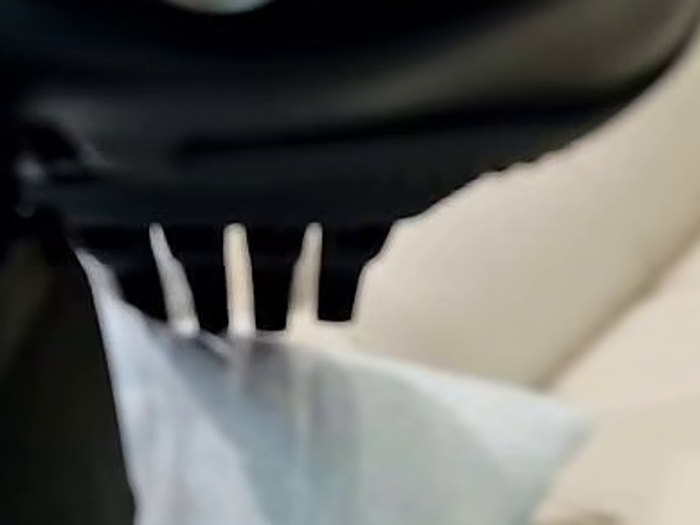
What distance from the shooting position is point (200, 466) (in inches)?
4.92

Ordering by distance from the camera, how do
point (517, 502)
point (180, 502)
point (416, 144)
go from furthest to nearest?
1. point (517, 502)
2. point (180, 502)
3. point (416, 144)

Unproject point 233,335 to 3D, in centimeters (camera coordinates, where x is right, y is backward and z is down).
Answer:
(-3.0, -13.7, 1.9)

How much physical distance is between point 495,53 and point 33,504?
7.4cm

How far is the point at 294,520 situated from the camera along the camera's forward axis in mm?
128

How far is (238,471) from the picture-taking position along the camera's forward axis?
12.7cm

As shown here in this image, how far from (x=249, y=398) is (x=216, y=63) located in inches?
3.88

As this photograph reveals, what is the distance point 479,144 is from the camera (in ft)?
0.223

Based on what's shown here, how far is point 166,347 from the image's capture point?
134mm

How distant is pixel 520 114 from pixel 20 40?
0.050m

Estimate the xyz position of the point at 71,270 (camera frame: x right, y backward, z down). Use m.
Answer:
(-0.038, -0.070, 0.001)

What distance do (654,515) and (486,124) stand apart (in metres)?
0.259

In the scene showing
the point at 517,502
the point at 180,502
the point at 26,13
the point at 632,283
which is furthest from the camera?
the point at 632,283

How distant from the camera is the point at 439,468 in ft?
0.500

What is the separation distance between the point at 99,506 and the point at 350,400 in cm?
7.9

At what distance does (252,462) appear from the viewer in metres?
0.128

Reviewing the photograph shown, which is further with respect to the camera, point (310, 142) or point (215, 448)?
point (215, 448)

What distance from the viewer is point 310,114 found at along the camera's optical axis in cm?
5.6

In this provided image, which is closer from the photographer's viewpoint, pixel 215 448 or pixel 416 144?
pixel 416 144

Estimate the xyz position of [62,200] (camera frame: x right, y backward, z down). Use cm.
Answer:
(-3.6, -6.5, -0.8)

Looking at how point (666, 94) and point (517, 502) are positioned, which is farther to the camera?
point (666, 94)

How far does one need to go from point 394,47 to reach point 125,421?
0.366 feet

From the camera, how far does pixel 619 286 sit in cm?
40.2
